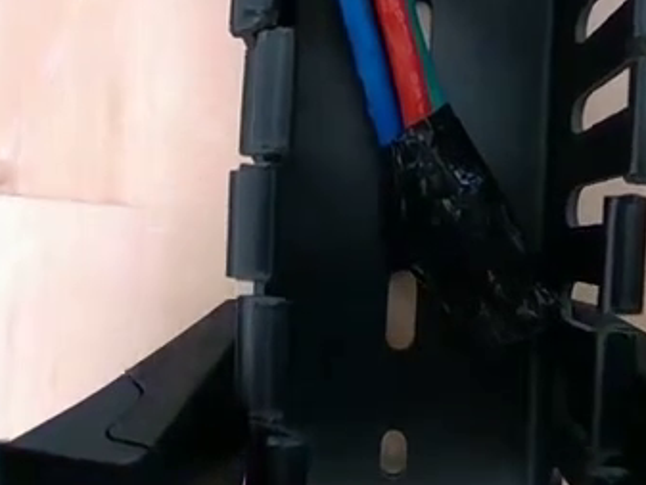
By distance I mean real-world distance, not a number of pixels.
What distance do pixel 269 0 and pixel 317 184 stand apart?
3.5 cm

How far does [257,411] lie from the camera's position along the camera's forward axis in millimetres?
77

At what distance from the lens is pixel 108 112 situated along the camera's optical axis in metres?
0.12

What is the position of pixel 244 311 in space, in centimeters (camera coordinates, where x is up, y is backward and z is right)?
(-0.8, -7.6, -0.9)

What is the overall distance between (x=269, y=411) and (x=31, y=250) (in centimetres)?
6.9

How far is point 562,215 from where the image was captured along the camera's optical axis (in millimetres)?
96

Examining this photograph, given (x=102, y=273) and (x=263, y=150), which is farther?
(x=102, y=273)

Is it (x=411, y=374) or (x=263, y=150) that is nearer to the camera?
(x=263, y=150)

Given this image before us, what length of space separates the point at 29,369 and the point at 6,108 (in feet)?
0.17

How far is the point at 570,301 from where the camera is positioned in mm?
98

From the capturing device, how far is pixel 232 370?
0.267 feet

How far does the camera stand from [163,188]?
11.8cm

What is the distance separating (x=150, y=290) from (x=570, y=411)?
0.08m

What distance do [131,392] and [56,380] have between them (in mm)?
57

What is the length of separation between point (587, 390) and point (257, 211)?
0.169 ft

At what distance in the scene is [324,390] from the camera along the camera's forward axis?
0.348 feet

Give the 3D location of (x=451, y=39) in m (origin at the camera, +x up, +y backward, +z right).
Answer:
(0.035, -0.105, 0.022)

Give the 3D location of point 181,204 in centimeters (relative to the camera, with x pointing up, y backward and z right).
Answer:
(0.7, -11.7, -2.6)

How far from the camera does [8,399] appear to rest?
0.398 feet

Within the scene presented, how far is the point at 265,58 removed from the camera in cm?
7.4

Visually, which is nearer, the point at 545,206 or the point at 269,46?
the point at 269,46
